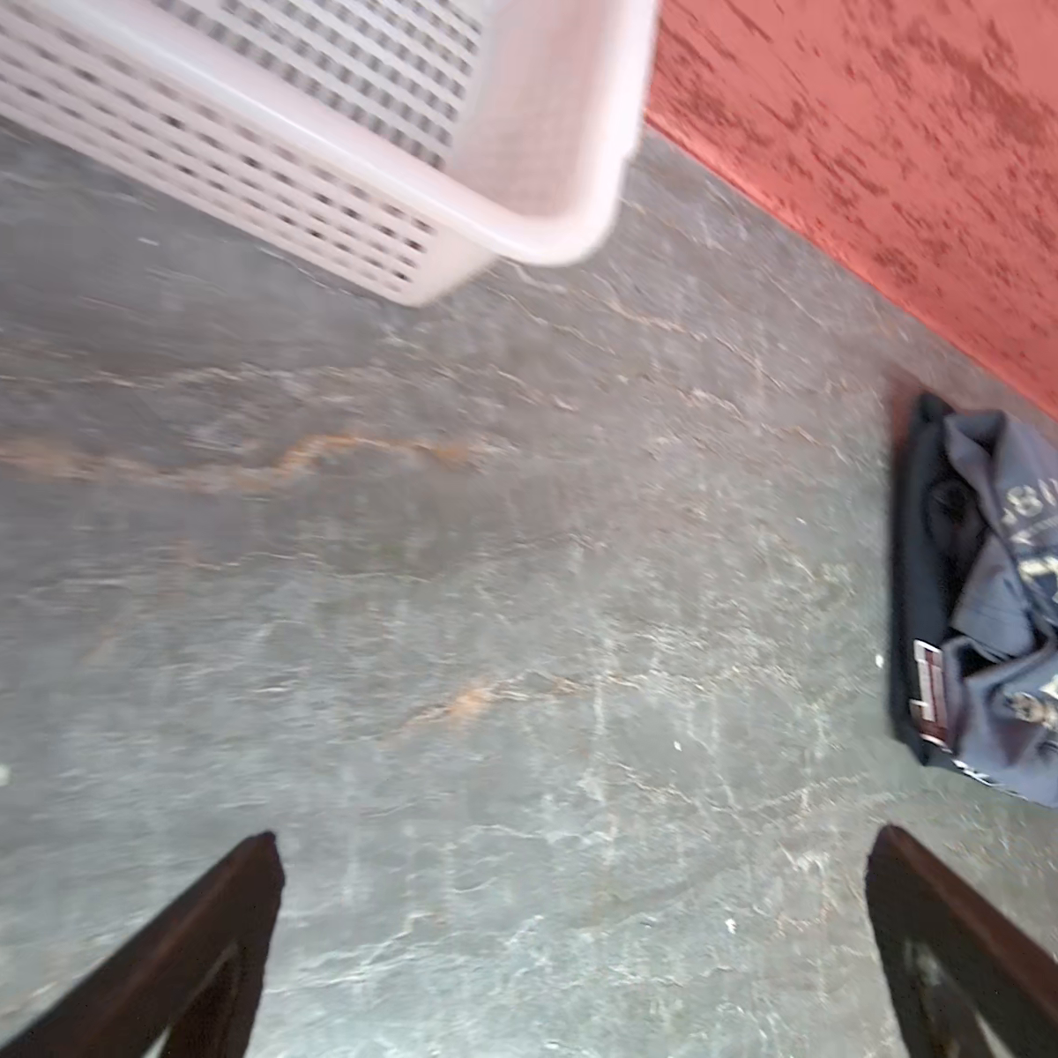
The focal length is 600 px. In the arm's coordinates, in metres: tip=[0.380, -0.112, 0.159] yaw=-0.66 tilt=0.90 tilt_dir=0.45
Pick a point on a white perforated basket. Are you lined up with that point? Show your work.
White perforated basket: pixel (559, 227)
Going straight down, the gripper lands at: (369, 790)
Gap right in the picture ≈ 0.019 m
Gap up in the picture ≈ 0.158 m
Picture right, in the arm's axes = (cos(yaw), sin(yaw)) = (cos(-0.66), sin(-0.66)) = (0.790, -0.613)
Picture up, in the arm's axes = (-sin(yaw), cos(yaw)) = (0.613, 0.790)
Move = gap right * picture right + gap up * picture up = 0.019 * (0.790, -0.613) + 0.158 * (0.613, 0.790) = (0.112, 0.113) m
New position = tip + move = (0.380, -0.112) + (0.112, 0.113) = (0.492, 0.001) m
Length of the move = sqrt(0.112^2 + 0.113^2) = 0.159 m
Lined up (within 0.02 m)? 0.159 >= 0.02, so no
